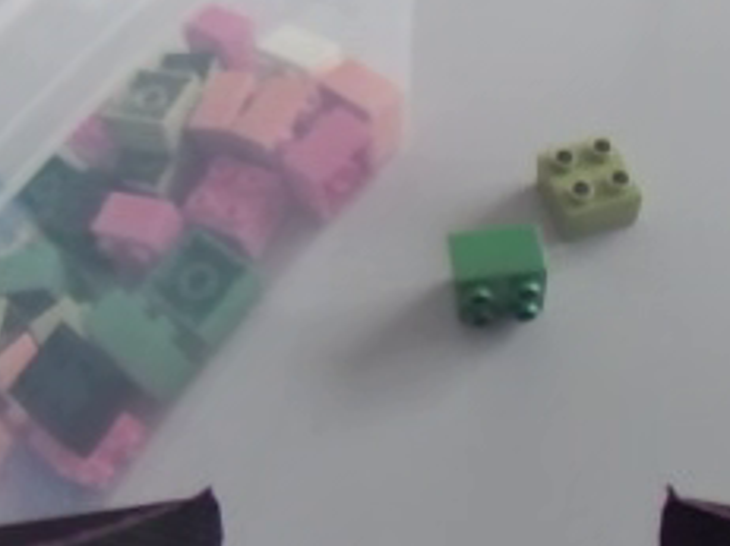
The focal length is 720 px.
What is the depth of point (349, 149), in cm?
26.1
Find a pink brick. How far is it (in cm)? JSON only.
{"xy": [238, 194], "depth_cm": 21.5}
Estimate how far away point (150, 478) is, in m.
0.247
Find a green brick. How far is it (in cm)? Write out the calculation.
Pixel: (500, 254)
Edges: (452, 279), (546, 271)
Size in the image = sqrt((546 - 452)**2 + (279 - 271)**2) = 94 px
Actual size ~ 3.1 cm
Depth = focal length * actual size / size in the image = 720 * 3.1 / 94 = 23.7 cm
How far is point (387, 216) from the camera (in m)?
0.287
